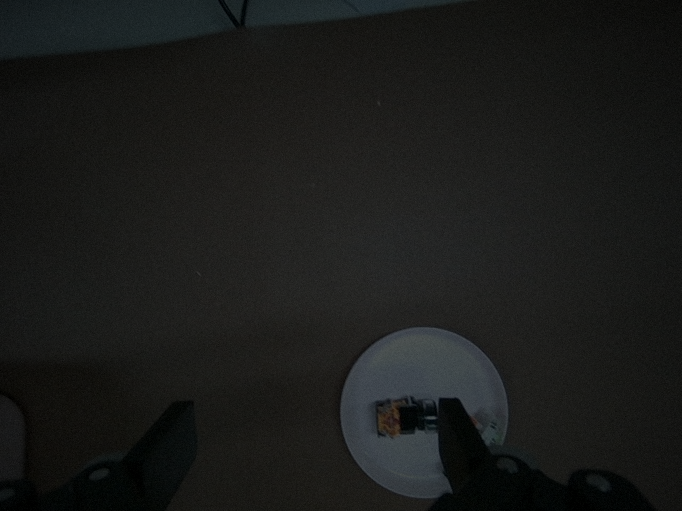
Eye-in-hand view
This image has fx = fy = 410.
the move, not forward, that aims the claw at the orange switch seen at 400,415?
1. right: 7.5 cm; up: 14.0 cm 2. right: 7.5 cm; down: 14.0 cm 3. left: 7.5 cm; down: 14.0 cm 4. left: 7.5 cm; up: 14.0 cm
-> 2. right: 7.5 cm; down: 14.0 cm
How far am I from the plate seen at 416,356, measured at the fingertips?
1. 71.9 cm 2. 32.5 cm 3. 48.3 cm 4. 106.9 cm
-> 2. 32.5 cm
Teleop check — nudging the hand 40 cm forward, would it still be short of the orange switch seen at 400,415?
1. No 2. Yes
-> 1. No
